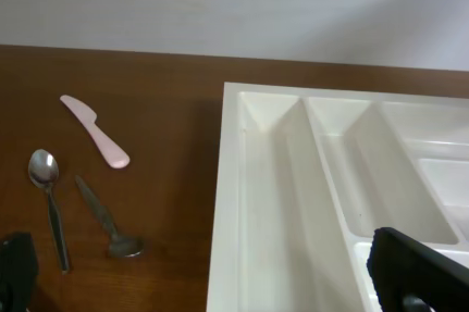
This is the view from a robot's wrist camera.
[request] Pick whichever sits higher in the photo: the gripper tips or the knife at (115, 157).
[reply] The knife at (115, 157)
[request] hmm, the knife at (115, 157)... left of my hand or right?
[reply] Left
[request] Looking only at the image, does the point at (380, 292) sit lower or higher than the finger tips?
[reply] Lower
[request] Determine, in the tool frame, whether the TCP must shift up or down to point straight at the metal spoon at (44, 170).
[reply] Down
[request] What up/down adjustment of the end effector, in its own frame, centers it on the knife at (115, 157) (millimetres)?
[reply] Down: 128 mm
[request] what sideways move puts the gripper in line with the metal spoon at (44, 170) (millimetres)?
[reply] Left: 160 mm
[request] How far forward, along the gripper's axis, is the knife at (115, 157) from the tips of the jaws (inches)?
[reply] About 10.1 in
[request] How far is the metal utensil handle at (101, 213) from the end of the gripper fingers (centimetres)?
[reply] About 24.5 cm
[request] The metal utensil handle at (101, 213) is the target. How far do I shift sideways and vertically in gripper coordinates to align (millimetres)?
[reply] Left: 94 mm, then down: 140 mm
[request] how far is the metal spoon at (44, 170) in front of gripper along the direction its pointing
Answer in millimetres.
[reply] About 220 mm
